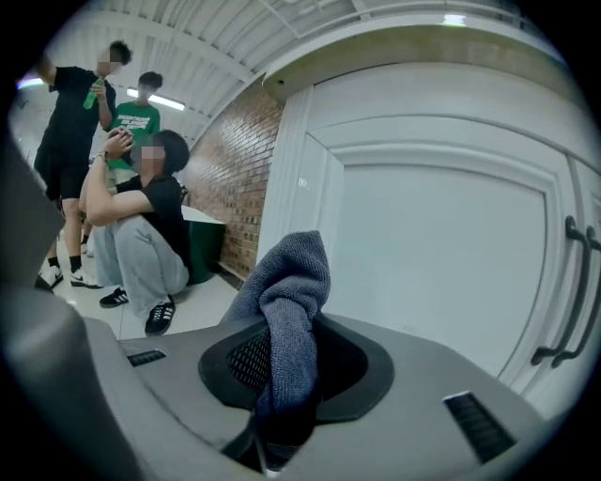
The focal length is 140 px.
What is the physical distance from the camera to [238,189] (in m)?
1.150

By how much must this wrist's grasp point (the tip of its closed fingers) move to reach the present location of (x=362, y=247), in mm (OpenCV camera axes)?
(59, -46, 7)

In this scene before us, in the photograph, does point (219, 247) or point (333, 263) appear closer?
point (333, 263)

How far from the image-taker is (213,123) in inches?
78.07

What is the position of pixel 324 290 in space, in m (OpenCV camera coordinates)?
(0.018, 0.038, 0.099)

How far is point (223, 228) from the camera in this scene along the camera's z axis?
3.795 feet

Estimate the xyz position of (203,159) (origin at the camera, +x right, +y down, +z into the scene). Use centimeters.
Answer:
(-165.3, -137.4, 197.3)

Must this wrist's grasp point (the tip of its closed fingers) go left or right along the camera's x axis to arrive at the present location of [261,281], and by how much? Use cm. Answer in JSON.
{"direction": "left", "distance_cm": 2.1}

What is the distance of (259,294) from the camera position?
0.328ft

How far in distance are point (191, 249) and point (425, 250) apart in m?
1.180

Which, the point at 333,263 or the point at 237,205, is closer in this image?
the point at 333,263

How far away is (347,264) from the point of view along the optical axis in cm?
12.0

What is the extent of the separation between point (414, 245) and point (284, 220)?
0.430ft

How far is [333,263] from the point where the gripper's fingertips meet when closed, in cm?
5.4

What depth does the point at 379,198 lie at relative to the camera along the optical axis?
10.5 cm

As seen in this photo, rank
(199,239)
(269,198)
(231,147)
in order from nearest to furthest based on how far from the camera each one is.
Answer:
1. (269,198)
2. (199,239)
3. (231,147)

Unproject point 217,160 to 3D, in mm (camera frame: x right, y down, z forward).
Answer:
(-1060, -1020, 1543)

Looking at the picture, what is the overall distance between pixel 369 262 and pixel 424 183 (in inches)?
3.03

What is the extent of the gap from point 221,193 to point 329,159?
5.087 ft

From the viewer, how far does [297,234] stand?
4.11 inches

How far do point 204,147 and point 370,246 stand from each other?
320.6 centimetres

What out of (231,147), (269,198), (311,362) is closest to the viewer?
(311,362)

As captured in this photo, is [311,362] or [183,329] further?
[183,329]

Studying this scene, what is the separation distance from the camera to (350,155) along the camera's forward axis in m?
0.117

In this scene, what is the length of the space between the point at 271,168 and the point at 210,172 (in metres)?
2.042

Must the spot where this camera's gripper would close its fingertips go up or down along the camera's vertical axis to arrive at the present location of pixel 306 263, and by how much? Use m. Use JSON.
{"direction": "up", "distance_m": 0.036}

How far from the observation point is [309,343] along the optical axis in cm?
8.0
